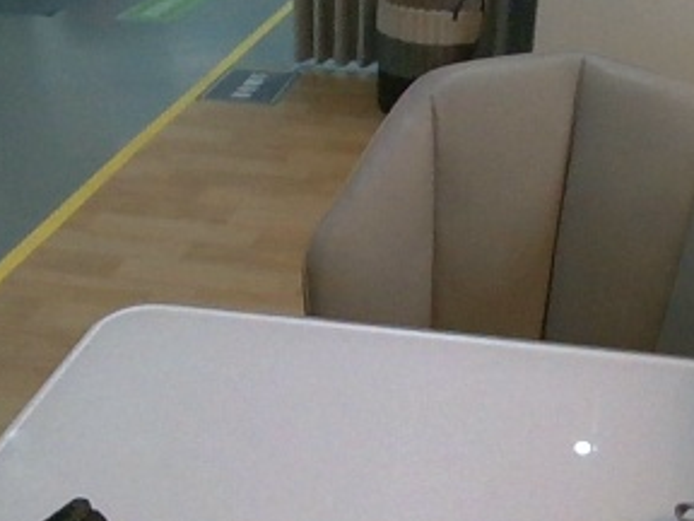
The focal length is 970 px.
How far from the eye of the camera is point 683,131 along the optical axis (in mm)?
836

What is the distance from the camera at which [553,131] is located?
34.61 inches

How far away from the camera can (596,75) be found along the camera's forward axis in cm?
86.7

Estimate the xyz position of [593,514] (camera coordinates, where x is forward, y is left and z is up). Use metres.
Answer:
(0.598, -0.158, -0.163)

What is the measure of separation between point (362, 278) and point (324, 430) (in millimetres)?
216

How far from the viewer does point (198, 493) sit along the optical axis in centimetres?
63.0

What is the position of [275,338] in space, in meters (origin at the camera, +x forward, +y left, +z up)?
(0.820, 0.059, -0.067)

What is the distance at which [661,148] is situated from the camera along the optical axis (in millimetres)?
846

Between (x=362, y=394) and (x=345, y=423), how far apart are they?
1.77 inches

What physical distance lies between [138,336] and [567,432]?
367 mm

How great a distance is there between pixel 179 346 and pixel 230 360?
5.0cm

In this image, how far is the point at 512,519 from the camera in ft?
1.96

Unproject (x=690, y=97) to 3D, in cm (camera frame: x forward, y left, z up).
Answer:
(83.6, -30.1, 14.2)

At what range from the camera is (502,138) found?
0.88 metres

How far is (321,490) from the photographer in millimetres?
630

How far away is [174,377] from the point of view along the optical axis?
0.76m
